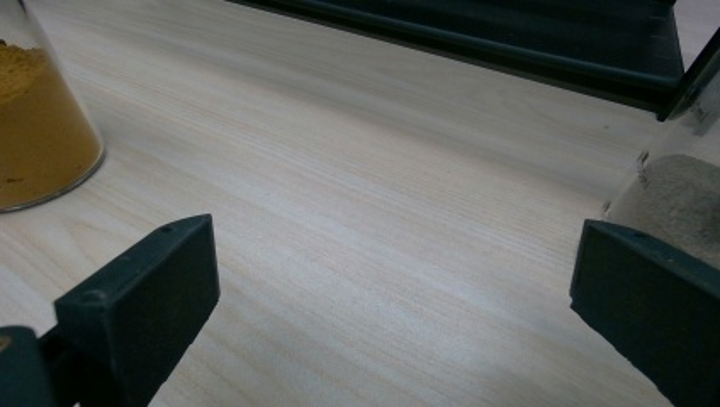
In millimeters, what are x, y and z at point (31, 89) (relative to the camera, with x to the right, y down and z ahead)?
(-127, -44, 142)

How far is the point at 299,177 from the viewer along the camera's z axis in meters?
0.179

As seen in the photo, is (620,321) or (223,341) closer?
(620,321)

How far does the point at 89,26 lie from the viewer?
0.300 meters

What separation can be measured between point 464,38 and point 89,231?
0.271 meters

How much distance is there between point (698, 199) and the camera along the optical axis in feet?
0.320

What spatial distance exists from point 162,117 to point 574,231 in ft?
0.728

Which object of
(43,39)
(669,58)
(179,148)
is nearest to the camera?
(43,39)

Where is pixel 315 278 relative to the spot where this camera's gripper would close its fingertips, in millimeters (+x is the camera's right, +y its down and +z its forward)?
(-25, 22, 26)

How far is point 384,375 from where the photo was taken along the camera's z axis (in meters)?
0.115

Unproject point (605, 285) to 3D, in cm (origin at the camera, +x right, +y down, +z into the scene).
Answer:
(5.4, 1.8, 8.0)

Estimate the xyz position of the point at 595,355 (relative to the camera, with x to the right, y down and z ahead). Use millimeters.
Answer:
(79, 51, 122)

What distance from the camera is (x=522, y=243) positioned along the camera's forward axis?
156mm

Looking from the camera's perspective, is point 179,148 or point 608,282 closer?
point 608,282

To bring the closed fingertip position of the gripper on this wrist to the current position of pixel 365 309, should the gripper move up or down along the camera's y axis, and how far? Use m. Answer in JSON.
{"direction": "down", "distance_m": 0.031}

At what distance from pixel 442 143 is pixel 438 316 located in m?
0.107

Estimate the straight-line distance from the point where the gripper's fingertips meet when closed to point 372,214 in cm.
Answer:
5.2

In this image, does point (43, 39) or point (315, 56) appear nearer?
point (43, 39)

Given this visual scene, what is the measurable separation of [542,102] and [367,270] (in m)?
0.183

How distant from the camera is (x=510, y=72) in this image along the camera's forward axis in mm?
279

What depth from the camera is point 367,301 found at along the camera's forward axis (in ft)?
0.437

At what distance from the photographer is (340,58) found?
27.9 cm

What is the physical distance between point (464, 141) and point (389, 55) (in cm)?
12.1

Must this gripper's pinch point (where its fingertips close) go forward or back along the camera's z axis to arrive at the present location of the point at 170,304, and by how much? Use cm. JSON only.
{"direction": "back", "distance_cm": 4.7}

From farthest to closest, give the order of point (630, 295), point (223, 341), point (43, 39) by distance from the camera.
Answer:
point (43, 39) > point (223, 341) > point (630, 295)

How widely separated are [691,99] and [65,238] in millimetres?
219

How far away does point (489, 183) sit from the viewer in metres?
0.182
